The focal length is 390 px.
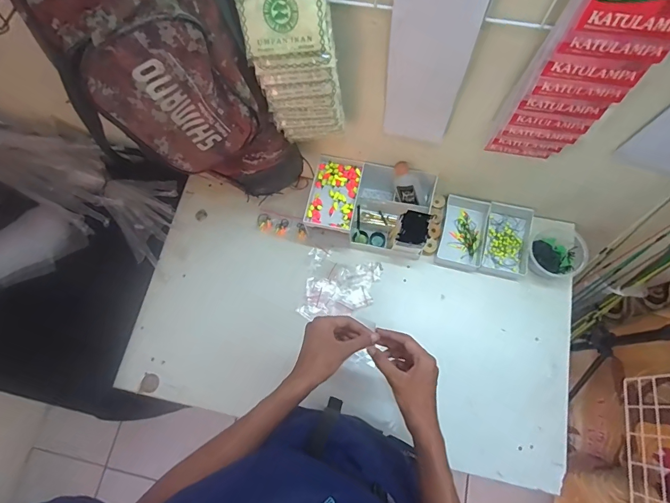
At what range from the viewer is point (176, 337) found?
763mm

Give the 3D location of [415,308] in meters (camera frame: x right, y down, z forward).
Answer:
(0.158, 0.112, 0.766)

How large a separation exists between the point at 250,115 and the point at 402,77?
20.6 centimetres

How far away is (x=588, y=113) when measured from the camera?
1.572 feet

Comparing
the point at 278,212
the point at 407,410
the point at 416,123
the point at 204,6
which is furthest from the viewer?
the point at 278,212

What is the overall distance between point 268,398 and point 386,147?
1.469 feet

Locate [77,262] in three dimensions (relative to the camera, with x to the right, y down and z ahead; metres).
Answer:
(-0.539, 0.024, 0.818)

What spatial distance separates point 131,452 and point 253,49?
138.3 centimetres

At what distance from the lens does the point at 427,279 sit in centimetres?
77.1

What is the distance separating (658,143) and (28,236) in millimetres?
1129

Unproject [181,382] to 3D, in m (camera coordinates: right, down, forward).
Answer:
(-0.290, 0.248, 0.738)

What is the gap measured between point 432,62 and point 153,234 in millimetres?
631

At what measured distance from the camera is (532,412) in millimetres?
681

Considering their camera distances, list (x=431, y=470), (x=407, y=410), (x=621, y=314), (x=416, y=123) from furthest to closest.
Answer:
(x=621, y=314), (x=416, y=123), (x=407, y=410), (x=431, y=470)

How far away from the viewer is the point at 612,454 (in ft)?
3.448

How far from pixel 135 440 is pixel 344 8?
143.7 cm

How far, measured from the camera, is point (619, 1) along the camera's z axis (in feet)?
1.126

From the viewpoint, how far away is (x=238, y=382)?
0.739 meters

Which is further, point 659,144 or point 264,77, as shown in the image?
point 659,144

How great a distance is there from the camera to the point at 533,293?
28.98 inches

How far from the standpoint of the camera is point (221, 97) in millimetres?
482

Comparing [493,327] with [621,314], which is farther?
[621,314]

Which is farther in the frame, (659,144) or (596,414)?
(596,414)
